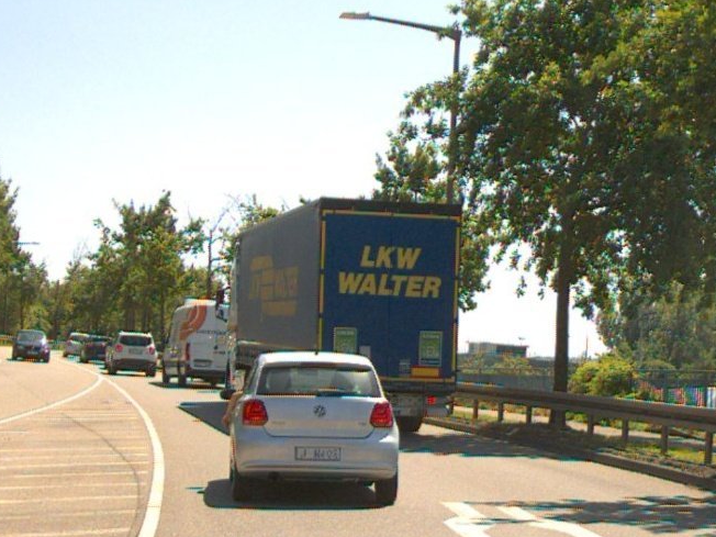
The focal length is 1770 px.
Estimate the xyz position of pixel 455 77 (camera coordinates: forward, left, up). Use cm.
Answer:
(3375, -185, 345)

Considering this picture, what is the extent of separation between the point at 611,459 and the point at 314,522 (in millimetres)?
10367

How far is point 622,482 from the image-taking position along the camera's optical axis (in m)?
21.7

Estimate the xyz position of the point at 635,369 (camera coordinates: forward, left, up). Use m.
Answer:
(38.19, -6.00, -2.08)

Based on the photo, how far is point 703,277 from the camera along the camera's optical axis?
30.1 meters

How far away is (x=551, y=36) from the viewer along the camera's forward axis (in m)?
32.6

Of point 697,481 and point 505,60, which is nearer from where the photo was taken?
point 697,481

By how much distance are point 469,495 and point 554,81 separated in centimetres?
1275

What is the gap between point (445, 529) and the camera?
15.3 meters

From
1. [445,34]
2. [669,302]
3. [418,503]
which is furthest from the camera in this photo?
[445,34]

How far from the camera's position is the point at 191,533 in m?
14.6

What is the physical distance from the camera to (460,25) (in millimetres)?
33660

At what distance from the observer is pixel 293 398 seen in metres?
17.1

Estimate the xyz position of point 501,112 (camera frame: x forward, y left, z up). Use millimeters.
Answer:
(32497, -2624, 2712)

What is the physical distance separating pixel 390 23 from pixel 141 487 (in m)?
22.8

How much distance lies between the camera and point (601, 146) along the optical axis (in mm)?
30573

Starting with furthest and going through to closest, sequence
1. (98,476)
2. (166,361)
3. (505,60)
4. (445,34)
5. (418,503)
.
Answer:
(166,361)
(445,34)
(505,60)
(98,476)
(418,503)

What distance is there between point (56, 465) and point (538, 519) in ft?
25.3

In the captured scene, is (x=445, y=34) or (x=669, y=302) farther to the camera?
(x=445, y=34)

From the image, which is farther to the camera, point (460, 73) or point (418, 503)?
point (460, 73)

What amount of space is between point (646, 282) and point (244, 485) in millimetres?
14071

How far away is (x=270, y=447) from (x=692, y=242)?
15.0 meters

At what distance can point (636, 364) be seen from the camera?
3799 cm
